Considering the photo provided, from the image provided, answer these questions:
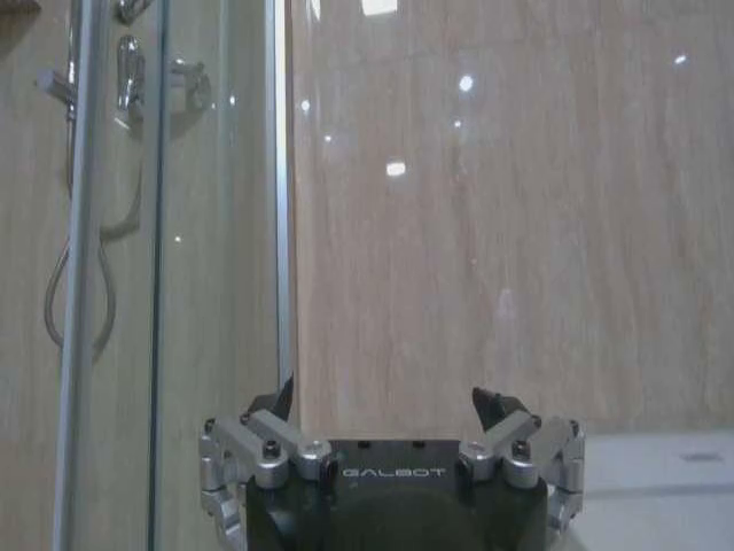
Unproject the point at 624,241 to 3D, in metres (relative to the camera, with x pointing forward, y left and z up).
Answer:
(0.694, -0.477, 0.055)

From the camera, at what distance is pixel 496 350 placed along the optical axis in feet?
2.274

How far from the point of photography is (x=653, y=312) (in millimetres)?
670

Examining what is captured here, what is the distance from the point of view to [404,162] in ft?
2.503

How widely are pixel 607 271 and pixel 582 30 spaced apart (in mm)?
382

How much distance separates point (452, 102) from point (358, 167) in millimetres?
220

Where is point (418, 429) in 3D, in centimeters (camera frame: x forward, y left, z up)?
(68.9, -8.7, -20.7)

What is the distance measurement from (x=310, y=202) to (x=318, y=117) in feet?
0.494

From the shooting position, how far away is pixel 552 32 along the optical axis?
768 millimetres

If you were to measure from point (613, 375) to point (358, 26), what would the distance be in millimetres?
735

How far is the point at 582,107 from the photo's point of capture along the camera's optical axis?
0.739 m

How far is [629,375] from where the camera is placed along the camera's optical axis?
0.660m

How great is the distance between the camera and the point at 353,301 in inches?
28.95

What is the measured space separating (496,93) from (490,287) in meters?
0.305

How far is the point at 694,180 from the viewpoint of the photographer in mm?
693

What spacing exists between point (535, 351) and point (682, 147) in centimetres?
41.4

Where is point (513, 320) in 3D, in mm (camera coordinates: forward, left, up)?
(697, -267, -56)

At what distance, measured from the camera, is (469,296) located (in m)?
0.712
